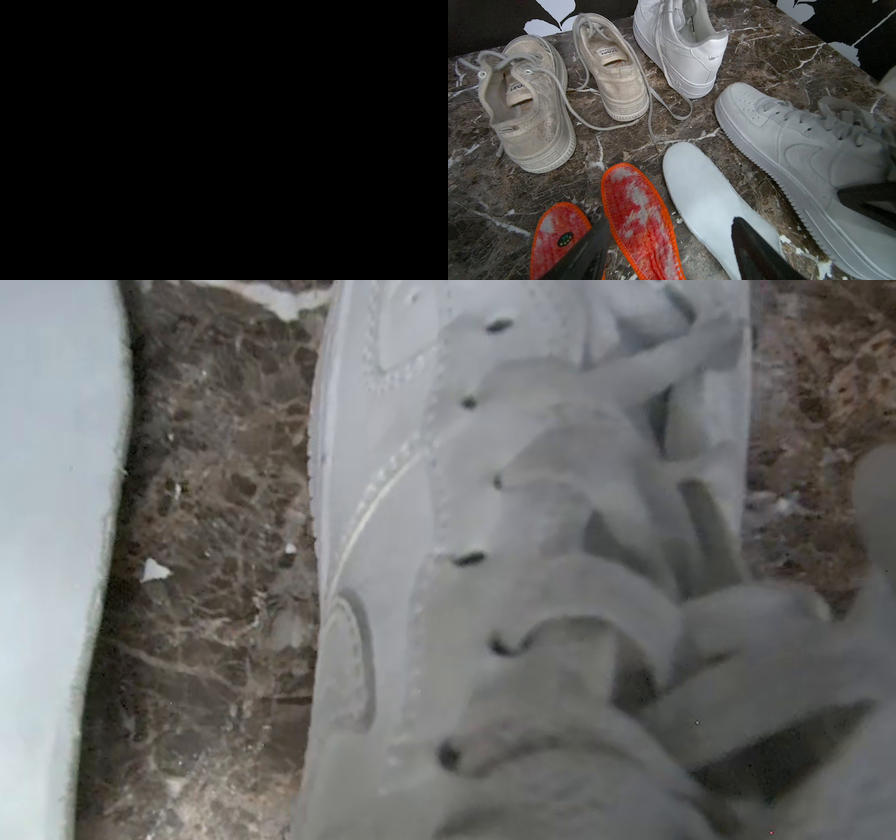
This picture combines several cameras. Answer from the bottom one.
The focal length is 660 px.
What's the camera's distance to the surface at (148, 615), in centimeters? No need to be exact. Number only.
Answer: 17
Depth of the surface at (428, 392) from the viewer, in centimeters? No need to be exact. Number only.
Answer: 11
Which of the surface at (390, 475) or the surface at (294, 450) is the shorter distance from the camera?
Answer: surface at (390, 475)
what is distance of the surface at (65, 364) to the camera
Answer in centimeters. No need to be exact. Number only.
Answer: 16
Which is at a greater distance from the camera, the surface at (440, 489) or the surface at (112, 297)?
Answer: surface at (112, 297)
